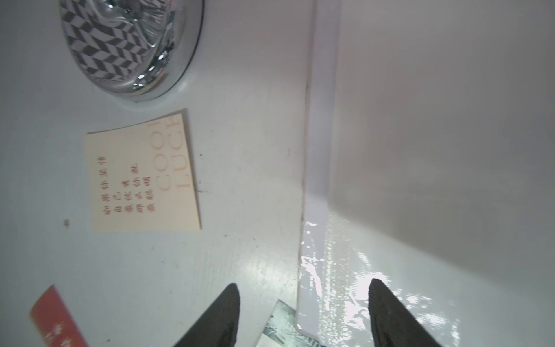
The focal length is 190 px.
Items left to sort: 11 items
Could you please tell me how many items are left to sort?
11 items.
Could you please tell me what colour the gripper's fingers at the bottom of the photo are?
The gripper's fingers are black.
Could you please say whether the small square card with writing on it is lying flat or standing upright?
Lying flat.
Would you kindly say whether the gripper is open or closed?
It is open.
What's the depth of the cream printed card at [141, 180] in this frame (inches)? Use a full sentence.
From where the picture was taken, the cream printed card at [141, 180] is about 8.3 in away.
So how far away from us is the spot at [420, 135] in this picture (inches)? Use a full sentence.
The estimated depth of the spot at [420, 135] from the camera is 5.0 in.
